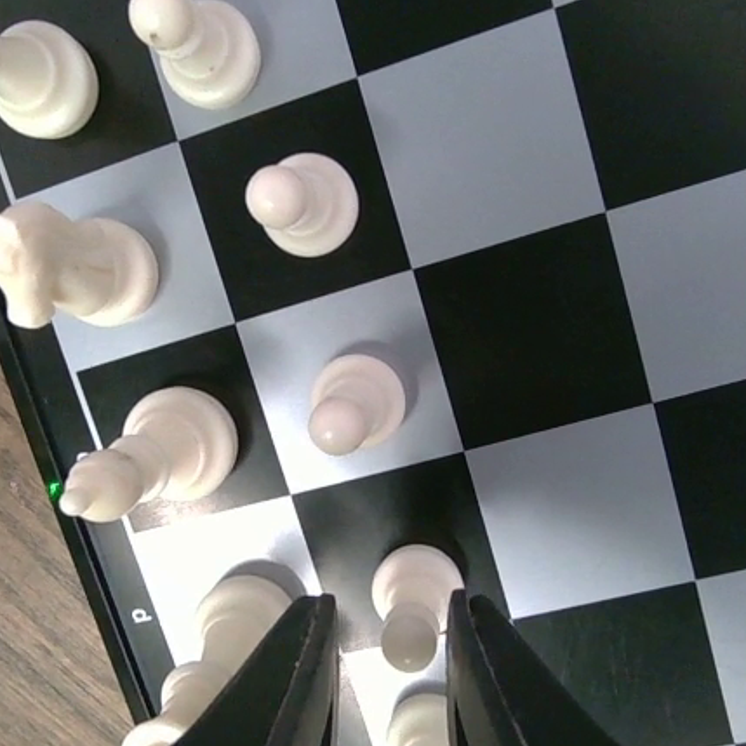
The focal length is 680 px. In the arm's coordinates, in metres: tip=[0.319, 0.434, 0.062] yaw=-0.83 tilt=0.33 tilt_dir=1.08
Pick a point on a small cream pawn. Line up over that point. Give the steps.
Small cream pawn: at (414, 581)
Spot straight below the gripper: (392, 626)
Gap right in the image ≈ 0.002 m
Gap up in the image ≈ 0.001 m
Image right, in the arm's axes = (cos(yaw), sin(yaw)) = (cos(-0.83), sin(-0.83)) = (0.675, -0.738)
Image up, in the arm's axes = (-sin(yaw), cos(yaw)) = (0.738, 0.675)
Move = gap right × image right + gap up × image up = 0.002 × (0.675, -0.738) + 0.001 × (0.738, 0.675) = (0.002, -0.001) m
New position = tip + move = (0.319, 0.434) + (0.002, -0.001) = (0.321, 0.433) m
Distance to move = √(0.002² + (-0.001)²) = 0.002 m
Already lined up (within 0.02 m)? 0.002 < 0.02, so yes
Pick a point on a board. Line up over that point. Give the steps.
Board: at (639, 259)
Spot straight below the gripper: (392, 626)
Gap right in the image ≈ 0.037 m
Gap up in the image ≈ 0.053 m
Image right, in the arm's axes = (cos(yaw), sin(yaw)) = (cos(-0.83), sin(-0.83)) = (0.675, -0.738)
Image up, in the arm's axes = (-sin(yaw), cos(yaw)) = (0.738, 0.675)
Move = gap right × image right + gap up × image up = 0.037 × (0.675, -0.738) + 0.053 × (0.738, 0.675) = (0.064, 0.008) m
New position = tip + move = (0.319, 0.434) + (0.064, 0.008) = (0.383, 0.442) m
Distance to move = √(0.064² + 0.008²) = 0.064 m
Already lined up (within 0.02 m)? 0.064 ≥ 0.02, so no
